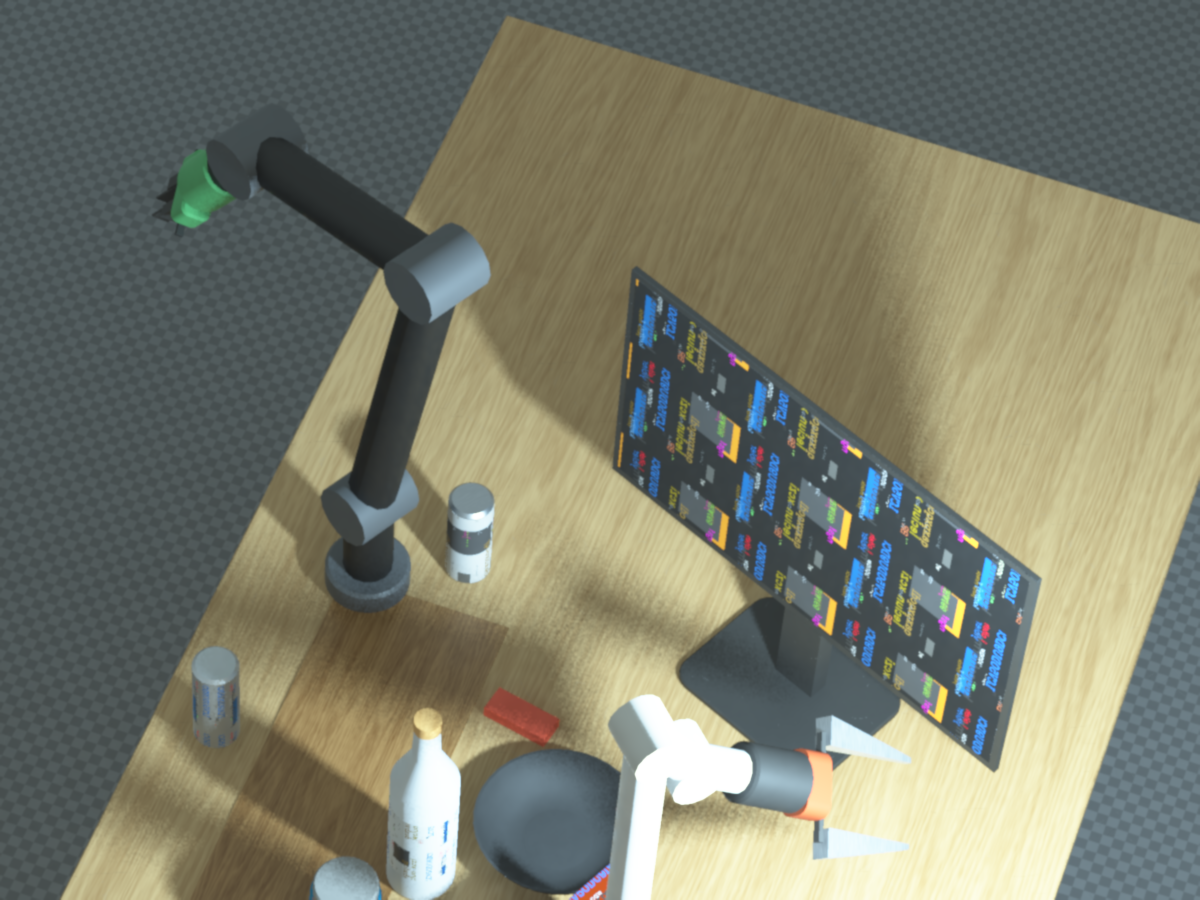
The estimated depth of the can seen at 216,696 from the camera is 509 centimeters.
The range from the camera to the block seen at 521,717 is 521 centimeters.
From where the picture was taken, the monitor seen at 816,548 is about 504 centimeters away.
